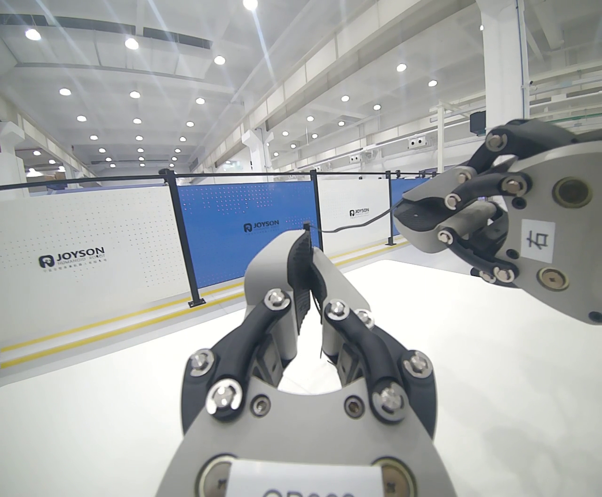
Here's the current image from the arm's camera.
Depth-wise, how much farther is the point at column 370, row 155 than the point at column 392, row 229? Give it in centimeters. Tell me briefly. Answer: Roughly 427cm farther from the camera.
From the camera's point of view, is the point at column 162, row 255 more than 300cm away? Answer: no
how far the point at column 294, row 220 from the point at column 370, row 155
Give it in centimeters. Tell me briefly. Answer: I'd say 629cm.
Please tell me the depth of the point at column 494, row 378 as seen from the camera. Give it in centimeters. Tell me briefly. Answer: 27cm or so.
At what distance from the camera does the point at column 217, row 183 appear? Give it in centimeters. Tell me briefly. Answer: Close to 196cm.
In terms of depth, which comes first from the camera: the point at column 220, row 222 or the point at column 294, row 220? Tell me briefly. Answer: Closer: the point at column 220, row 222
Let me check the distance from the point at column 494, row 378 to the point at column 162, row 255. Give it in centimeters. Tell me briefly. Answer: Looks like 191cm.
